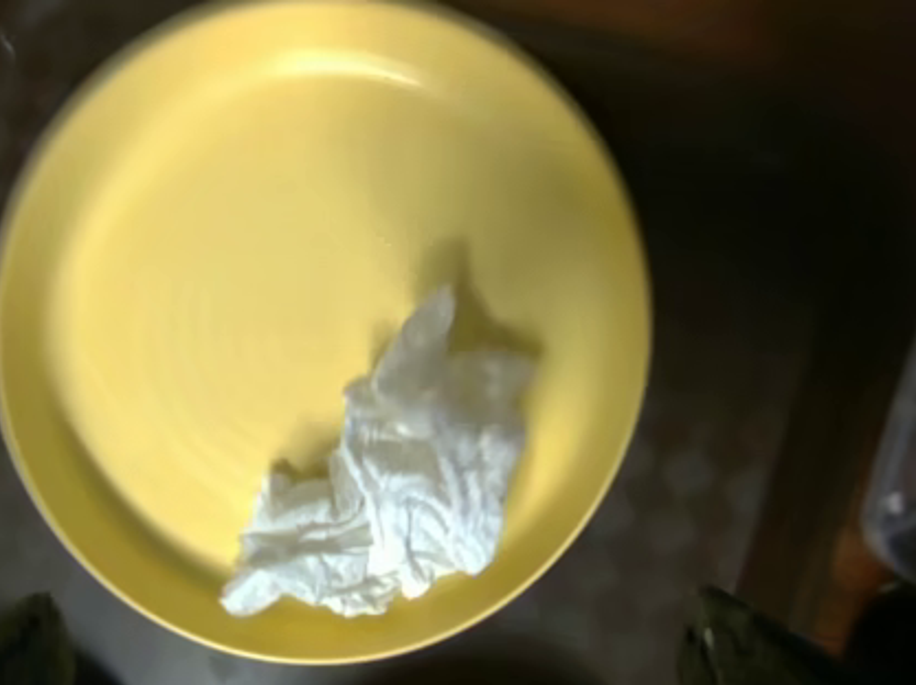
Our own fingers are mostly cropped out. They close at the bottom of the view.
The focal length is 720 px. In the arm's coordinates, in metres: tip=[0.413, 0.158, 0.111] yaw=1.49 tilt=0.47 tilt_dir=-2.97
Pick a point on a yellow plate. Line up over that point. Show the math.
Yellow plate: at (319, 154)
Going straight down, the gripper lands at: (405, 536)
Offset right in the picture ≈ -0.027 m
Offset up in the picture ≈ 0.108 m
Picture right, in the arm's axes = (cos(yaw), sin(yaw)) = (cos(1.49), sin(1.49)) = (0.081, 0.997)
Picture up, in the arm's axes = (-sin(yaw), cos(yaw)) = (-0.997, 0.081)
Move = offset right · picture right + offset up · picture up = -0.027 · (0.081, 0.997) + 0.108 · (-0.997, 0.081) = (-0.110, -0.018) m
Target = tip + move = (0.413, 0.158) + (-0.110, -0.018) = (0.303, 0.140) m
Distance to move = √((-0.110)² + (-0.018)²) = 0.111 m
Already lined up (within 0.02 m)? 0.111 ≥ 0.02, so no
